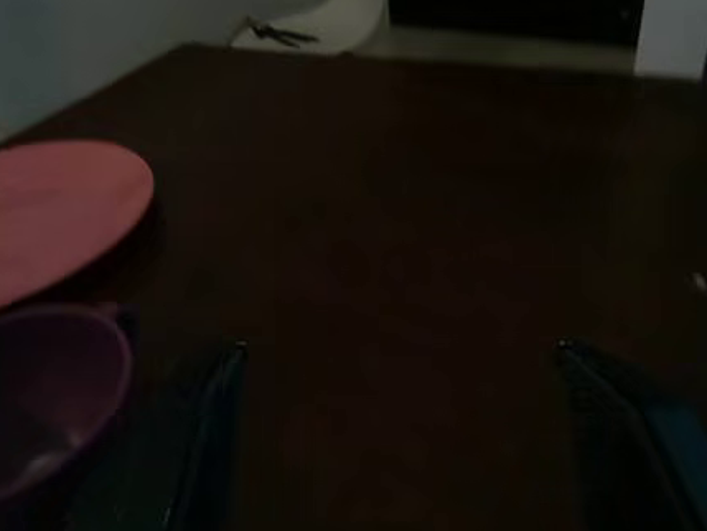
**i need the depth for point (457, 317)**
30.5 cm.

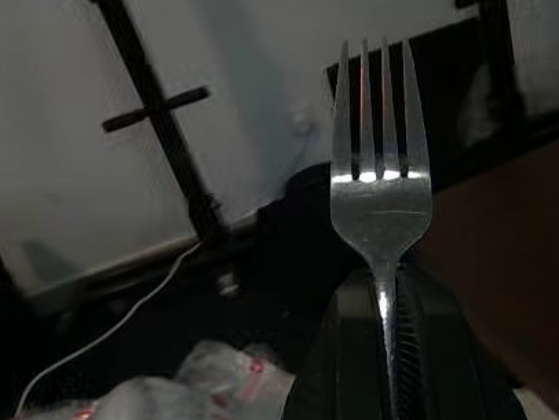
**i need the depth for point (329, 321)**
8.9 cm.

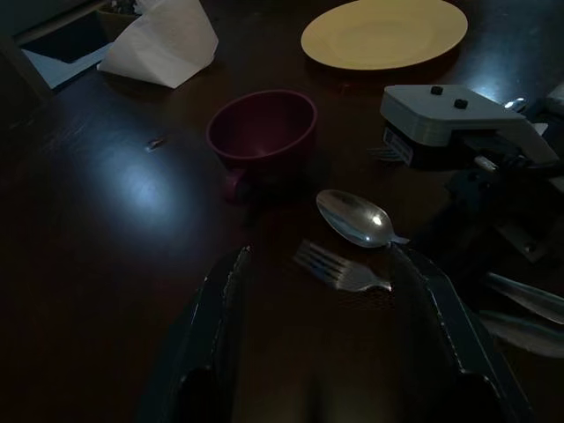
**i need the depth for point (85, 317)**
26.5 cm.

